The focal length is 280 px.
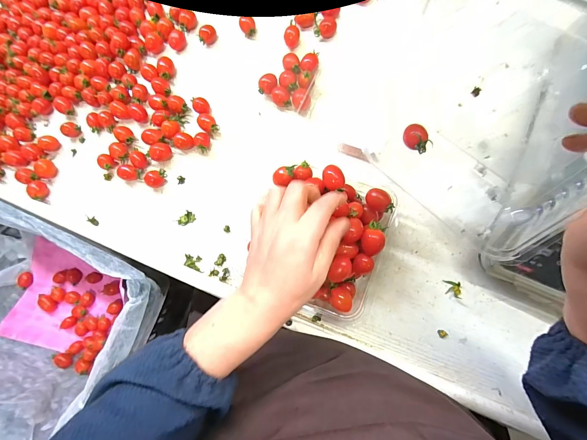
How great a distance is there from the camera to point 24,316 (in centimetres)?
58.2

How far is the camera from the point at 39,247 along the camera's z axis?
0.582m

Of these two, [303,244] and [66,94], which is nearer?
[303,244]

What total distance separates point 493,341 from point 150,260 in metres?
0.468

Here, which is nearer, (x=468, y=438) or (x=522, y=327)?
(x=468, y=438)

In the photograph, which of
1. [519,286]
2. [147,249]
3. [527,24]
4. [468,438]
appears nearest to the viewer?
[527,24]

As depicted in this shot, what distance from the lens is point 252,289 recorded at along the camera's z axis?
26.3cm

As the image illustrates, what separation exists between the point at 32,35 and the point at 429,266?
29.39 inches

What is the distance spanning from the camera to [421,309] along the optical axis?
0.367 metres

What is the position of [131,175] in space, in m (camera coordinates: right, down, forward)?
(-0.243, -0.066, 0.425)

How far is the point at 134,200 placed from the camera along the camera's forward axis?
435mm

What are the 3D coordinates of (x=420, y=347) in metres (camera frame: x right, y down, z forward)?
(0.161, 0.163, 0.360)

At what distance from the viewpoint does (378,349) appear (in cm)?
36.4

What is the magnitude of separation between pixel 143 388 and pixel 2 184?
0.464 m

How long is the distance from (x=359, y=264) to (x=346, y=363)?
0.354 feet

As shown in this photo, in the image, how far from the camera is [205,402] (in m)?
0.234

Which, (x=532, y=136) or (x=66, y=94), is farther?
(x=66, y=94)

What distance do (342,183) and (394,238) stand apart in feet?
0.393

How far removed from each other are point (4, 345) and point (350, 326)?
654 mm

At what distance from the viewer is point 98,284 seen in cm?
59.2

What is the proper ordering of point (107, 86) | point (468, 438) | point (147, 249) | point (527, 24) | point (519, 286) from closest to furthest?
point (527, 24) < point (468, 438) < point (519, 286) < point (147, 249) < point (107, 86)

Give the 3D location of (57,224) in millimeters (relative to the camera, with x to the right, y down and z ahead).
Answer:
(-358, 7, 428)

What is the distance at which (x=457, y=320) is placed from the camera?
36.2 centimetres
